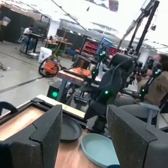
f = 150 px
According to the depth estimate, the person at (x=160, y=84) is 1.82 metres from the camera.
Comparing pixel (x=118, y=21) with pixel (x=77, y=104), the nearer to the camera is pixel (x=77, y=104).
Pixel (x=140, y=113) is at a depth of 2.09 metres.
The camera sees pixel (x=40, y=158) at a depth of 0.05 metres.
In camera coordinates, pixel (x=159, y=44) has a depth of 5.09 metres.
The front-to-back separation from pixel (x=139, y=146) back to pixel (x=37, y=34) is 5.36 metres.
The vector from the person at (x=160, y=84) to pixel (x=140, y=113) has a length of 0.50 metres.
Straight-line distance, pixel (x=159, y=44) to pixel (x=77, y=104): 3.83 metres.
